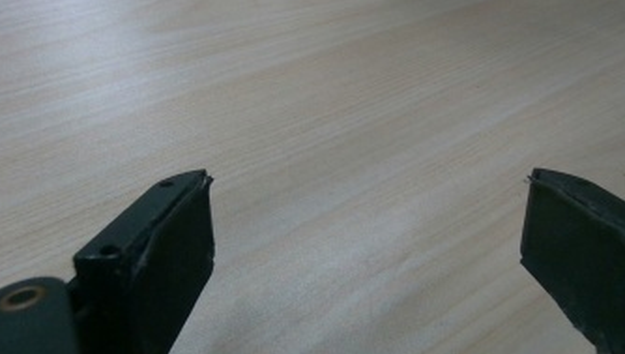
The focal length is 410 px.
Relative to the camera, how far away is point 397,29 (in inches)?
8.71

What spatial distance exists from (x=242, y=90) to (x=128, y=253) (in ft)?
0.420

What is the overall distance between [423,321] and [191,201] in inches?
3.13

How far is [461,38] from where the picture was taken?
0.718 ft

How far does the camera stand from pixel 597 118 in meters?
0.183

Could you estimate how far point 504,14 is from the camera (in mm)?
239

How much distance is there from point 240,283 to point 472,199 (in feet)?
0.293

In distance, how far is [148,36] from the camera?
20.5 cm

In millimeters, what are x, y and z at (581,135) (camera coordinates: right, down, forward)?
(122, -19, 176)

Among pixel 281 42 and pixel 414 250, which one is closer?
pixel 414 250

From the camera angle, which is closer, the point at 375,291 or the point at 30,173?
the point at 375,291

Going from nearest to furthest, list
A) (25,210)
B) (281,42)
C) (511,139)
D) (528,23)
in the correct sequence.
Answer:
(25,210), (511,139), (281,42), (528,23)

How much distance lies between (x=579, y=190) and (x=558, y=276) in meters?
0.019

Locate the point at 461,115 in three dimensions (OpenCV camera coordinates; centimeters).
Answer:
(6.8, -2.8, 18.0)

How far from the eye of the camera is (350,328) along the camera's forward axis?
120 millimetres

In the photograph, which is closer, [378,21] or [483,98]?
[483,98]

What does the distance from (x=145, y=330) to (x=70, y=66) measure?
162 millimetres

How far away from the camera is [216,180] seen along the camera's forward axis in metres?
0.152

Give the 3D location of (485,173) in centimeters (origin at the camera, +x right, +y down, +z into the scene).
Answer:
(7.0, -0.1, 15.9)

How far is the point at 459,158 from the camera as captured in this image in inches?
6.45

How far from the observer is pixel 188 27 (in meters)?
0.211

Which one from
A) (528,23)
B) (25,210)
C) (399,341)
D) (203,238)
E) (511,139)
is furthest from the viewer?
(528,23)

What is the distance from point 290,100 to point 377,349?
109mm
